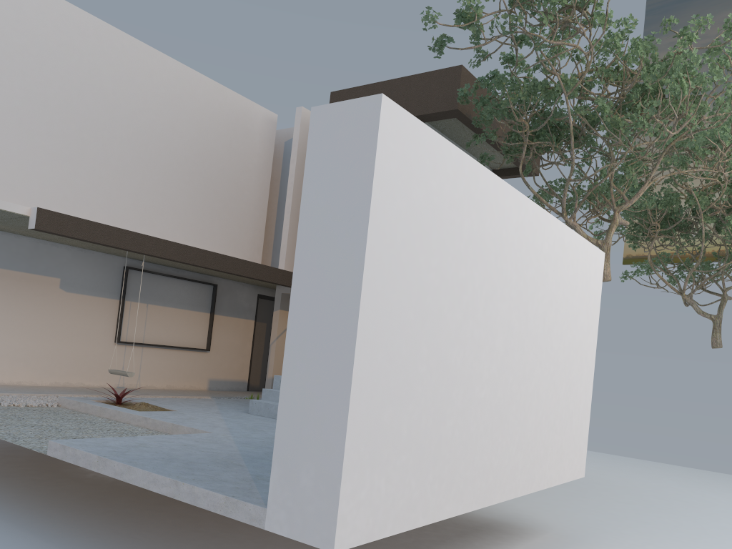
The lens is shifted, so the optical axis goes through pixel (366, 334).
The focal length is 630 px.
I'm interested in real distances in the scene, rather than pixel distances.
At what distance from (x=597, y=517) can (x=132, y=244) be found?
6910 mm

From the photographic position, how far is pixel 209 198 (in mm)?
11896

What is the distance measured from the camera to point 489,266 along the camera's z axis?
441 cm

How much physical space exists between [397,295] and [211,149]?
374 inches

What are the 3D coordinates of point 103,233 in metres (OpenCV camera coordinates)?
(-3.38, -1.30, 8.11)

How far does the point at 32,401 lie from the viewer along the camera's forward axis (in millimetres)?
7695

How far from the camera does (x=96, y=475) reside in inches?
281

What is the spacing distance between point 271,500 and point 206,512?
2.92 m

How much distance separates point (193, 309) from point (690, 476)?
10.1 meters

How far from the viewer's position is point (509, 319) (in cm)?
475

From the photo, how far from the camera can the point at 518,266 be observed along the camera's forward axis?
4826mm

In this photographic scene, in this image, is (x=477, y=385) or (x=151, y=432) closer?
(x=477, y=385)

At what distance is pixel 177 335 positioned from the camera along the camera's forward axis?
37.7 feet

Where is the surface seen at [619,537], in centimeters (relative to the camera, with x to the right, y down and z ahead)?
(273, 219, 680)

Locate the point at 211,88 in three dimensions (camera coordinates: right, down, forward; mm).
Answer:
(-2876, -4591, 11783)

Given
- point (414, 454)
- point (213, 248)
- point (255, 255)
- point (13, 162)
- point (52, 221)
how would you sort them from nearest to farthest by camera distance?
point (414, 454), point (52, 221), point (13, 162), point (213, 248), point (255, 255)

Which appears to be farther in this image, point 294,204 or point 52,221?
point 294,204

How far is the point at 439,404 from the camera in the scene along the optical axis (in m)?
3.96

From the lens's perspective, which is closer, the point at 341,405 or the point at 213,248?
the point at 341,405

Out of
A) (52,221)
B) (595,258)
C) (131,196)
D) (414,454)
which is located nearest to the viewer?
(414,454)

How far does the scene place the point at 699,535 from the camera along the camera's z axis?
7.28m

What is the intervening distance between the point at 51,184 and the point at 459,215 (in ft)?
25.5

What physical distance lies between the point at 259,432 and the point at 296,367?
3296 millimetres
